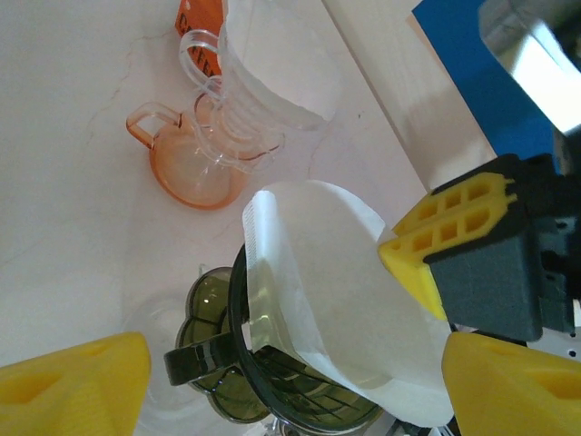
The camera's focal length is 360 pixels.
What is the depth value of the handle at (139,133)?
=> 31.9 cm
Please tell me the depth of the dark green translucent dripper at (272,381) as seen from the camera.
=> 15.3 cm
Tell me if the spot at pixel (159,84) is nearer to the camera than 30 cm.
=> Nope
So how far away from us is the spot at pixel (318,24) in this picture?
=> 69.4 cm
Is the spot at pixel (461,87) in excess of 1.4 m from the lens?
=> Nope
